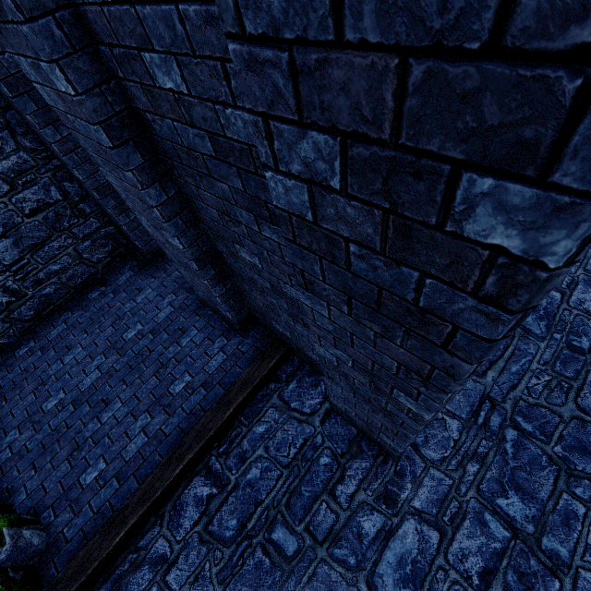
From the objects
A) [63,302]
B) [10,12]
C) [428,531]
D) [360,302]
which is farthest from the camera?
[63,302]

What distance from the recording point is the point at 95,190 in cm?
469

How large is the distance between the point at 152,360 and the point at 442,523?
14.6 feet

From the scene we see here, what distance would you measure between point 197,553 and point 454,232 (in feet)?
14.8

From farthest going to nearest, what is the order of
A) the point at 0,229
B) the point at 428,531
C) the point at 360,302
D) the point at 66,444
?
the point at 0,229, the point at 66,444, the point at 428,531, the point at 360,302

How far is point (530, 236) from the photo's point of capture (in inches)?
24.8

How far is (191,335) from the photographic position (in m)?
4.90

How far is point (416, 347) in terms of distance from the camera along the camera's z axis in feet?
4.26

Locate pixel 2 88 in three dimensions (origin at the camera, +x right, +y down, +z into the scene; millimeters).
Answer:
(-3488, -2466, 3516)

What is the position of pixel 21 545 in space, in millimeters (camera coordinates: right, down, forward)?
(-3075, 2805, 3318)

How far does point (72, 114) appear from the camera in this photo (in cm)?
232

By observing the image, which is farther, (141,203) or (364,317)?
(141,203)

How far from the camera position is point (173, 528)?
145 inches

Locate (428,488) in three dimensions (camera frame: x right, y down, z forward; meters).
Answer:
(1.56, 2.27, 3.46)

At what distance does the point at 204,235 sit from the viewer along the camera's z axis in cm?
330

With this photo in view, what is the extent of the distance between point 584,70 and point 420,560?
424 centimetres

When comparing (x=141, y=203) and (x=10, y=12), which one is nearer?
(x=10, y=12)

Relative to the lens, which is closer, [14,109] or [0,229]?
[14,109]

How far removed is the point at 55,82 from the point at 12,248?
4107 mm

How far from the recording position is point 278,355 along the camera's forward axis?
14.3 feet

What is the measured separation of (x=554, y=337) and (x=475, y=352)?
4.37 metres

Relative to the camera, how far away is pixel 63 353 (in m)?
5.16

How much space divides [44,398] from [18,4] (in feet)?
16.8
